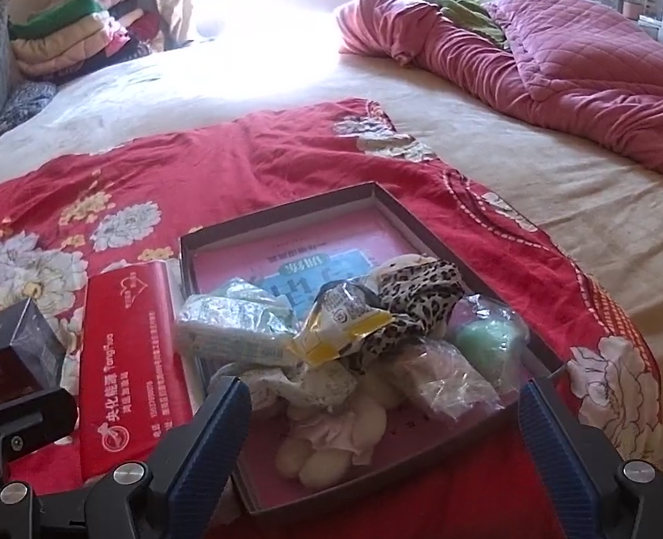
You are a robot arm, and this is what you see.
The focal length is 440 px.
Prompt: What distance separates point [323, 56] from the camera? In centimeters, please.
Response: 117.8 cm

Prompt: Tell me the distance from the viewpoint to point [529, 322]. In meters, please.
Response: 0.332 m

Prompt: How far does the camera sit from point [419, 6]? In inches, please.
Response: 37.9 in

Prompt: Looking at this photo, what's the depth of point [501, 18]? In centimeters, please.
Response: 97.1 cm

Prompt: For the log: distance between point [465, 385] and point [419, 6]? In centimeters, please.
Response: 104.0 cm

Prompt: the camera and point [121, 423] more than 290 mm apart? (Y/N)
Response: N

